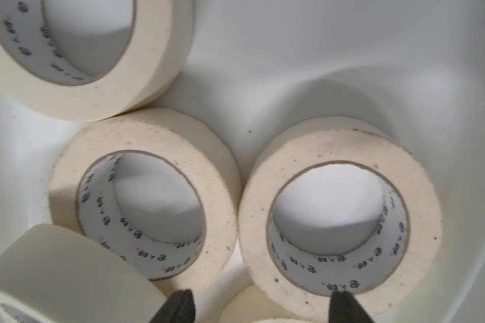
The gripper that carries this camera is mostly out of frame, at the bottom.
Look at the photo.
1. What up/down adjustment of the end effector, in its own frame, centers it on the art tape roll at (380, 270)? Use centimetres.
5.4 centimetres down.
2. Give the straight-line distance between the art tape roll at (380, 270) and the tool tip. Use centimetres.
10.9 centimetres.
